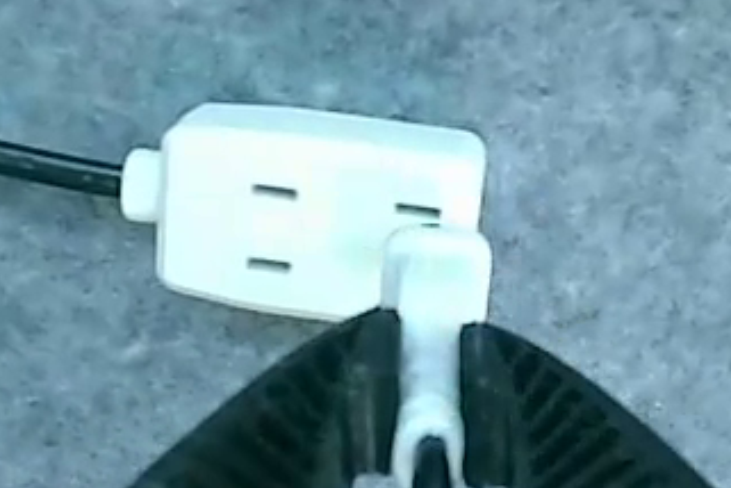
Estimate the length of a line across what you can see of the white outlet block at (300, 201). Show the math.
Actual span ≈ 3.2 cm
Edge pixels: (287, 313), (312, 110)
Span in pixels = √((312 − 287)² + (313 − 110)²) = 205 px
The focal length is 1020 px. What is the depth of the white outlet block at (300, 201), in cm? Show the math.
Distance = focal length × actual span ÷ span in pixels = 1020 × 3.2 ÷ 205 = 15.9 cm
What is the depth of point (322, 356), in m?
0.117
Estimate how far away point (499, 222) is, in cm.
17.3
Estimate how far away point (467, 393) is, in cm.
12.0
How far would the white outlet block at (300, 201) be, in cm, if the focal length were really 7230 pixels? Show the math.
Distance = focal length × actual span ÷ span in pixels = 7230 × 3.2 ÷ 205 = 112.9 cm
